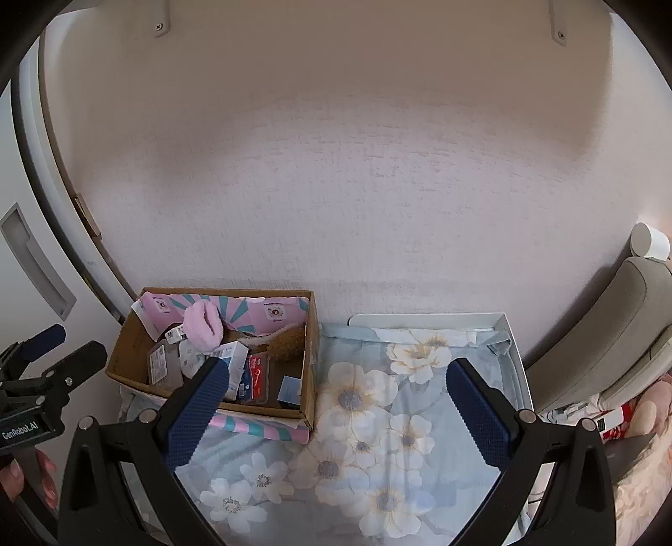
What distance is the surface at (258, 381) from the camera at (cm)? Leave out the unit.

30.1

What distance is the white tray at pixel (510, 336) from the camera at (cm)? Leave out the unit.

33.7

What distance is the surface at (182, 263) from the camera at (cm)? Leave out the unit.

34.1

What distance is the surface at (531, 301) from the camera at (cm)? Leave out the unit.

35.0

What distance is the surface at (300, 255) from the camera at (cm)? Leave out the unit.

32.3

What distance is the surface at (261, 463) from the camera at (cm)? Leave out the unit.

27.0

